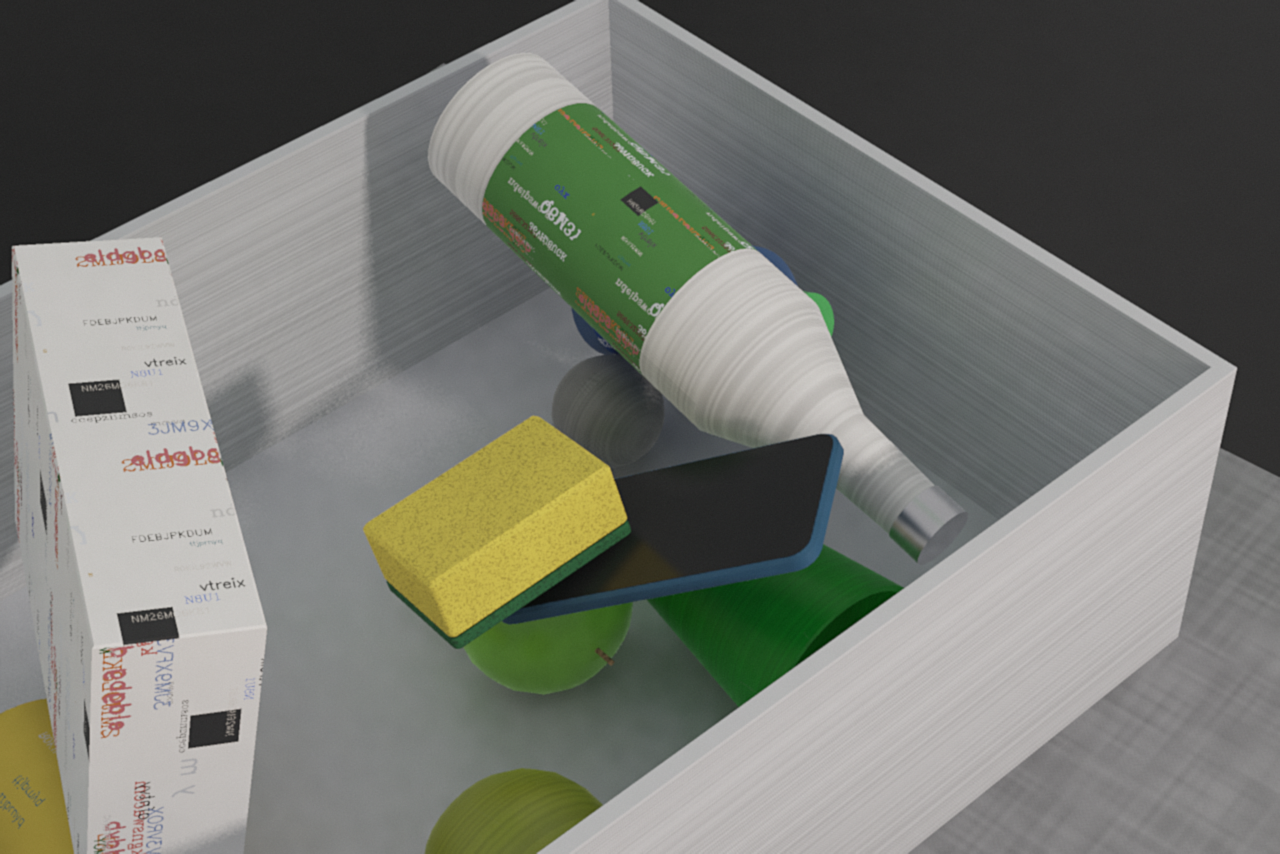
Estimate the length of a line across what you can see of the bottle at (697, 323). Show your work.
Actual size ≈ 7.4 cm
Edge pixels: (646, 378), (762, 256)
Size in pixels = √((762 − 646)² + (378 − 256)²) = 168 px
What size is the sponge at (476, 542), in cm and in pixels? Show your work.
Actual size ≈ 10.2 cm
Edge pixels: (397, 596), (600, 461)
Size in pixels = √((600 − 397)² + (596 − 461)²) = 244 px
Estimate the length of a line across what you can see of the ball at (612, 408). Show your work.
Actual size ≈ 5.5 cm
Edge pixels: (565, 375), (656, 440)
Size in pixels = √((656 − 565)² + (440 − 375)²) = 112 px
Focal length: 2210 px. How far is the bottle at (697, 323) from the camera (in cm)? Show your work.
Depth = focal length × actual size ÷ size in pixels = 2210 × 7.4 ÷ 168 = 97.3 cm
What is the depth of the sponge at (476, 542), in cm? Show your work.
Depth = focal length × actual size ÷ size in pixels = 2210 × 10.2 ÷ 244 = 92.4 cm
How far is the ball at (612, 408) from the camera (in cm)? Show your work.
Depth = focal length × actual size ÷ size in pixels = 2210 × 5.5 ÷ 112 = 108.5 cm
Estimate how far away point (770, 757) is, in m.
0.812
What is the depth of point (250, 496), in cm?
111.0
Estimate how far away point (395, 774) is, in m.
0.982
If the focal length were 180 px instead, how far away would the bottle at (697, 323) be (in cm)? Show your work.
Depth = focal length × actual size ÷ size in pixels = 180 × 7.4 ÷ 168 = 7.9 cm
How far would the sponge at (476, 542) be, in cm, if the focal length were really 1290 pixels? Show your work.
Depth = focal length × actual size ÷ size in pixels = 1290 × 10.2 ÷ 244 = 53.9 cm
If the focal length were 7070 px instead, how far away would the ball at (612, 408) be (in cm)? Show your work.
Depth = focal length × actual size ÷ size in pixels = 7070 × 5.5 ÷ 112 = 347.2 cm
